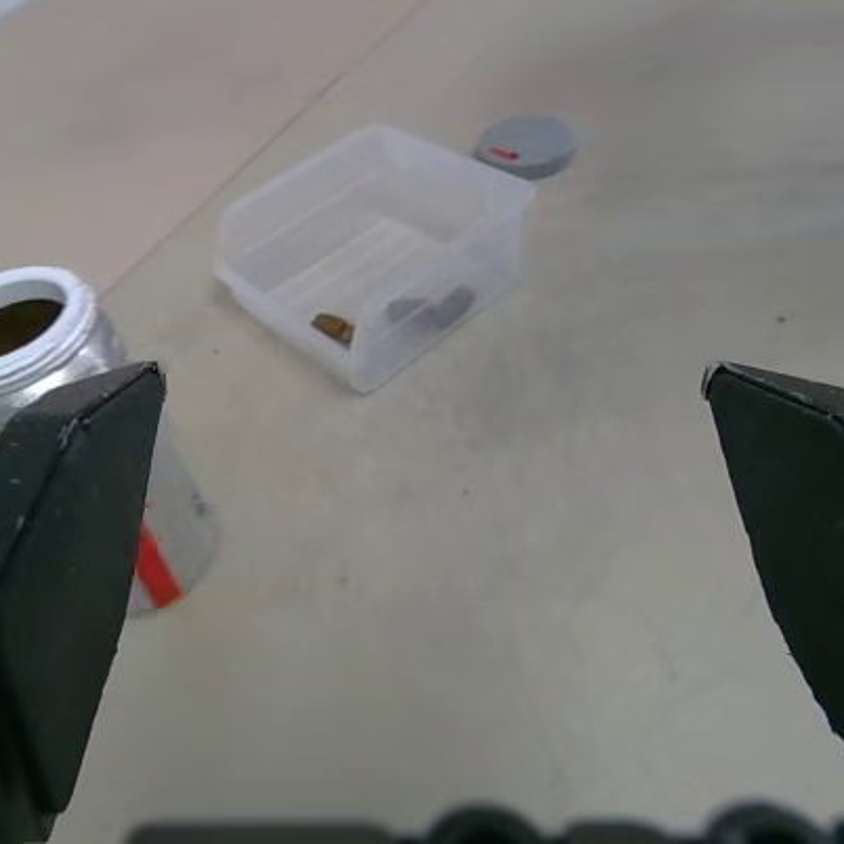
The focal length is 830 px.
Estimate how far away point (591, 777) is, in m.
0.206
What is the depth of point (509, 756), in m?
0.214
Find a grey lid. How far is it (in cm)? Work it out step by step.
Position in the image: (528, 145)
Opposite edges: (475, 148), (574, 148)
Size in the image = 574 − 475 = 99 px
Actual size ≈ 4.8 cm
Distance = focal length × actual size / size in the image = 830 × 4.8 / 99 = 40.2 cm
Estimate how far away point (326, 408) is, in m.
0.316
